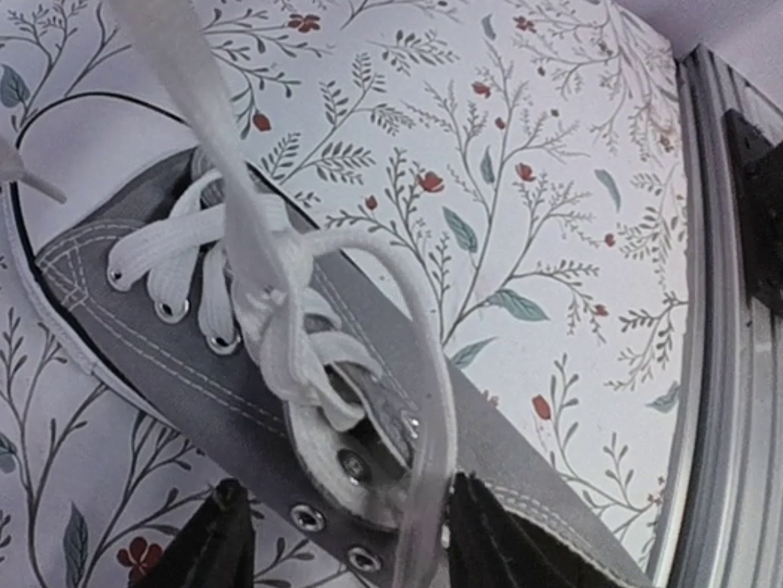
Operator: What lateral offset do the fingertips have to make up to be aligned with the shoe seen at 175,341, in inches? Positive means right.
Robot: -1.7
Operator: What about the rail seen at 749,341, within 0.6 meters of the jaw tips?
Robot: yep
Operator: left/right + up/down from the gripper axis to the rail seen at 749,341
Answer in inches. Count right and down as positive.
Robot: [9.3, 2.6]
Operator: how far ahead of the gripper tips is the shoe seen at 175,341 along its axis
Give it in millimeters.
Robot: 37
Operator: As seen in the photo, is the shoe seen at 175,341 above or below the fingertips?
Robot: above
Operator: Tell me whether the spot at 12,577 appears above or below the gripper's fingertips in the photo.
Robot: below
